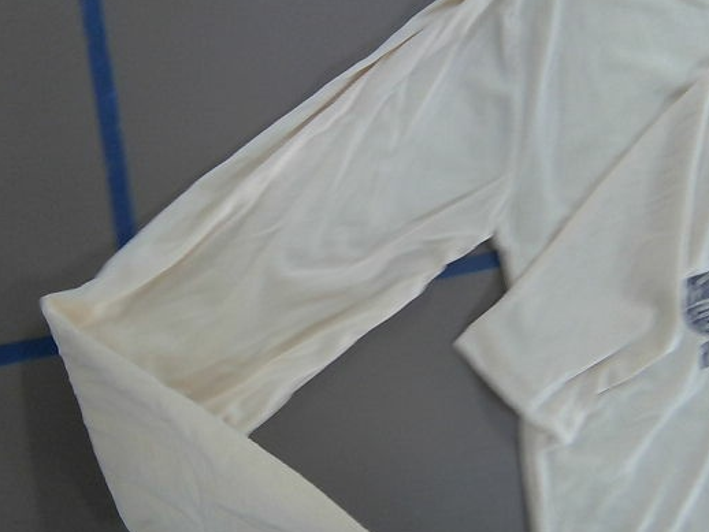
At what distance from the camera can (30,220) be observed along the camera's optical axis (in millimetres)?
309

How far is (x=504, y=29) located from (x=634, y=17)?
100mm

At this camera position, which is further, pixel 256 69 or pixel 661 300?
pixel 661 300

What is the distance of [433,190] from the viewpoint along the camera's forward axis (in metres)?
0.375

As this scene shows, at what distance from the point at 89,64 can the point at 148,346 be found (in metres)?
0.144

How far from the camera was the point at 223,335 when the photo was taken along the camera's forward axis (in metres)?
0.330

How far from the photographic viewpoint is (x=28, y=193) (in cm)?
30.9

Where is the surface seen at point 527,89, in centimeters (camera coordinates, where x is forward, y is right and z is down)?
(40.1, 10.8, -11.0)

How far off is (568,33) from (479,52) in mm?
67

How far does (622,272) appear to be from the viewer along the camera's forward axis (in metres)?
0.404

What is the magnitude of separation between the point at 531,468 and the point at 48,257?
30.2 cm

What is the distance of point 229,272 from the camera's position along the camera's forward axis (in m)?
0.334

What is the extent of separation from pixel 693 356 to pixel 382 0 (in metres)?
0.308

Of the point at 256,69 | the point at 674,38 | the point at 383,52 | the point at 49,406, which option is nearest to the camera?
the point at 49,406

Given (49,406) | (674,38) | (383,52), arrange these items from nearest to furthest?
(49,406)
(383,52)
(674,38)

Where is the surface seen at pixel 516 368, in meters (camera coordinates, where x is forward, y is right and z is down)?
(0.385, 0.098, 0.062)

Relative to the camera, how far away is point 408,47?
0.376 m

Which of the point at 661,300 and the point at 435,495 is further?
the point at 661,300

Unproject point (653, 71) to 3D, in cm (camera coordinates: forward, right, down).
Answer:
(43.2, 20.0, -13.0)

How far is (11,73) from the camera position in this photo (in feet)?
1.013

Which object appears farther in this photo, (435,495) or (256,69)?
(435,495)

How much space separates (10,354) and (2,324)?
15 mm

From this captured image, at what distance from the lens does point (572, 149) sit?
410 millimetres
